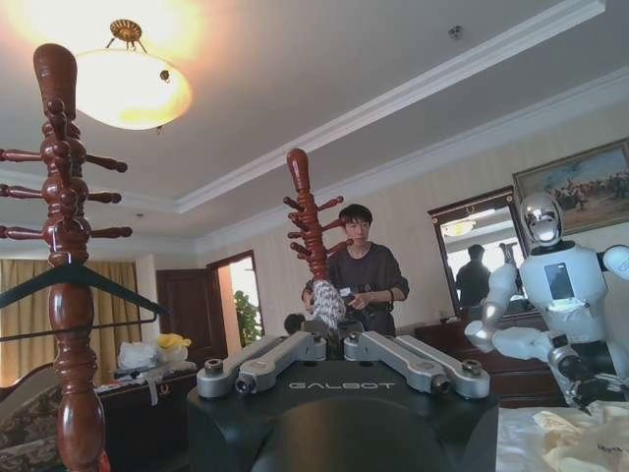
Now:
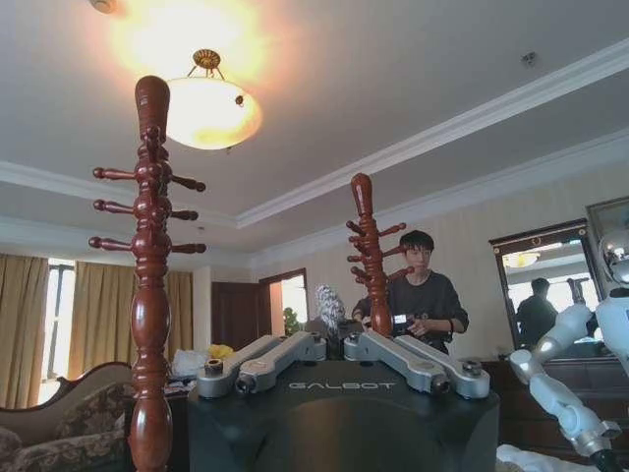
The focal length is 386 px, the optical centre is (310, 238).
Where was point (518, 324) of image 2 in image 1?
[457, 289]
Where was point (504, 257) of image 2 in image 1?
[442, 226]
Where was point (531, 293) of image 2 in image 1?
[468, 259]
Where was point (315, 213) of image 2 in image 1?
[259, 194]
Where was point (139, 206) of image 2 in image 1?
[48, 190]
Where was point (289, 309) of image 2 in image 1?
[240, 292]
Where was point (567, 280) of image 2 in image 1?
[500, 245]
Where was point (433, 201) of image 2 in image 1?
[375, 175]
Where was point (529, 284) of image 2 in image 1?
[466, 251]
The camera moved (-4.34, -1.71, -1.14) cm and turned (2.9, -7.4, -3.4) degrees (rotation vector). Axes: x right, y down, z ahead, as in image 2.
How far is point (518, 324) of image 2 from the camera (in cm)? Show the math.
Match in image 1: (457, 289)
Lens distortion: small
Without the rotation = (457, 289) rotated by (-2.9, 7.4, 3.4) degrees = (515, 324)
Shift in x = 515 - 518 = -3 px, too small to triangulate
Estimated depth ≈ 322.7 cm
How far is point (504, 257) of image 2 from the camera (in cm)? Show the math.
Match in image 1: (442, 226)
Lens distortion: small
Without the rotation = (442, 226) rotated by (-2.9, 7.4, 3.4) degrees = (501, 255)
Shift in x = 501 - 504 = -3 px, too small to triangulate
Estimated depth ≈ 338.6 cm
